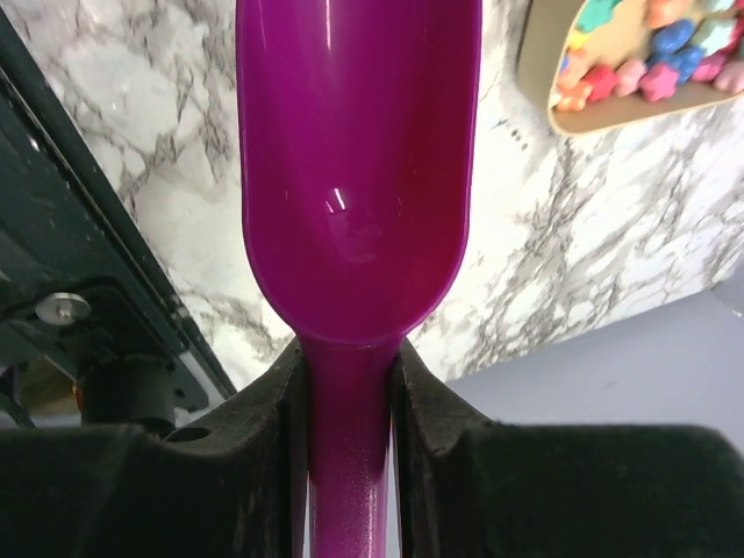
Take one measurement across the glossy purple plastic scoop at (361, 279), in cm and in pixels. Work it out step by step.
Physical size ≈ 5.0 cm
Endpoints: (256, 279), (453, 279)
Apparent size = 453 − 256 = 197 px
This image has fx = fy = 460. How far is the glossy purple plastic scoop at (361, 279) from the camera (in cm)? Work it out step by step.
Distance from the camera = focal length × physical size ÷ apparent size = 460 × 5.0 ÷ 197 = 11.7 cm
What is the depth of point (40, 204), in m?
0.247
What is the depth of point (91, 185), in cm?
25.0
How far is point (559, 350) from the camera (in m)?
0.676
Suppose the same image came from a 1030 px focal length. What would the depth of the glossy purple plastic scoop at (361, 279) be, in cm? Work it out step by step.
Distance from the camera = focal length × physical size ÷ apparent size = 1030 × 5.0 ÷ 197 = 26.1 cm
